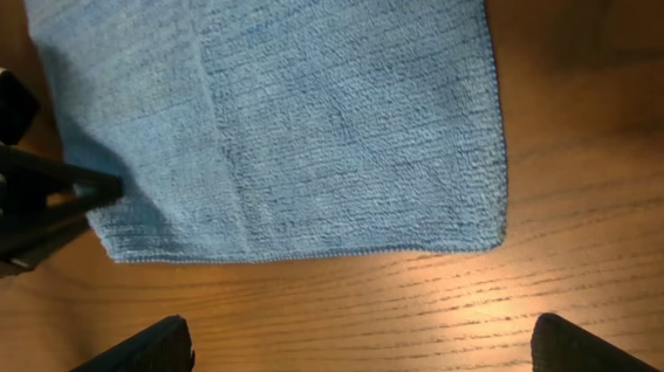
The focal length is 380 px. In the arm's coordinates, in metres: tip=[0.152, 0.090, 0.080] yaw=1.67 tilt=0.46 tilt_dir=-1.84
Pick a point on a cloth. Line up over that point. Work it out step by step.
Cloth: at (285, 114)
Going straight down, the gripper lands at: (442, 232)
Error right in the image ≈ -0.085 m
Error up in the image ≈ 0.052 m
Image right, in the arm's axes = (cos(yaw), sin(yaw)) = (cos(1.67), sin(1.67)) = (-0.099, 0.995)
Image up, in the arm's axes = (-sin(yaw), cos(yaw)) = (-0.995, -0.099)
Move = error right * image right + error up * image up = -0.085 * (-0.099, 0.995) + 0.052 * (-0.995, -0.099) = (-0.043, -0.090) m
Goal = tip + move = (0.152, 0.090) + (-0.043, -0.090) = (0.109, 0.000) m
Length of the move = sqrt((-0.043)^2 + (-0.090)^2) = 0.100 m
Lined up already (within 0.02 m)? 0.100 >= 0.02, so no
